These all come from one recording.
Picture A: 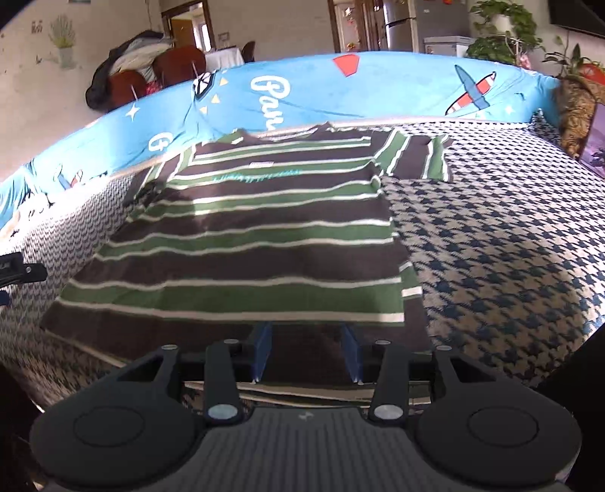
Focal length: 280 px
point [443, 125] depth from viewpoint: 50.7cm.
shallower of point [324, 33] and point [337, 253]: Point [337, 253].
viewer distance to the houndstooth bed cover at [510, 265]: 20.4cm.
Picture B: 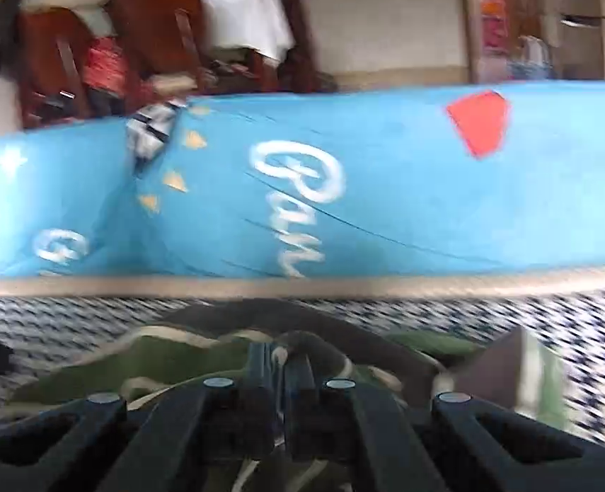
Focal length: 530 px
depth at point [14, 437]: 7.1cm.
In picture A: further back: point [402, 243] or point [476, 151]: Point [476, 151].
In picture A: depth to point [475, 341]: 17.1cm.
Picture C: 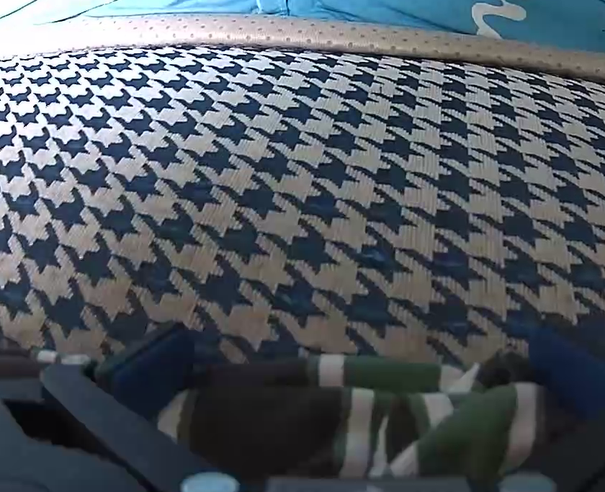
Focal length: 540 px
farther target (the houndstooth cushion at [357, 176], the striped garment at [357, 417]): The houndstooth cushion.
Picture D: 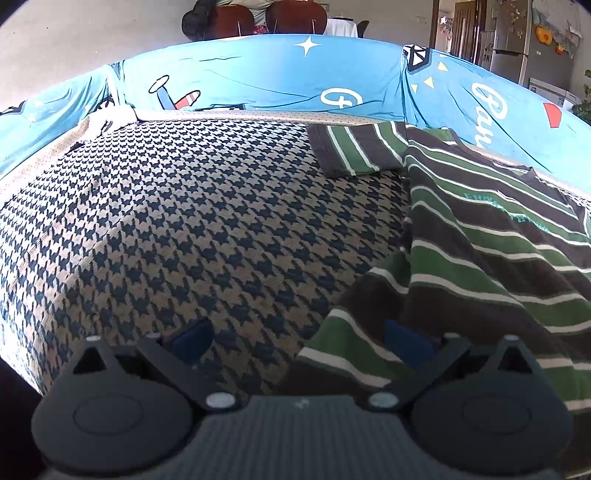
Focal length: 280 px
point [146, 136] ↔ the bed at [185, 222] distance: 30.9cm.
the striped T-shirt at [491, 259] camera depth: 21.7cm.
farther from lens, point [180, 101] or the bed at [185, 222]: Point [180, 101].
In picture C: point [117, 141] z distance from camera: 23.9cm.
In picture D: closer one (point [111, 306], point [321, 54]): Point [111, 306].
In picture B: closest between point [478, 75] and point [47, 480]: Point [47, 480].
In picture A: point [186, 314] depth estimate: 21.0cm.
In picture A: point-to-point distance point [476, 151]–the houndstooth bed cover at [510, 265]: 28.9cm.
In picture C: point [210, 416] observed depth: 12.1cm.
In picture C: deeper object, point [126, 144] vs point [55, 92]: Point [55, 92].
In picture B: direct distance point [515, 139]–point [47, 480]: 47.9cm.
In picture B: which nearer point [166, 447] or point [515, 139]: Point [166, 447].
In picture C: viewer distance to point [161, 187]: 21.2cm.
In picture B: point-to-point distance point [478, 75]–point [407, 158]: 402.3cm.
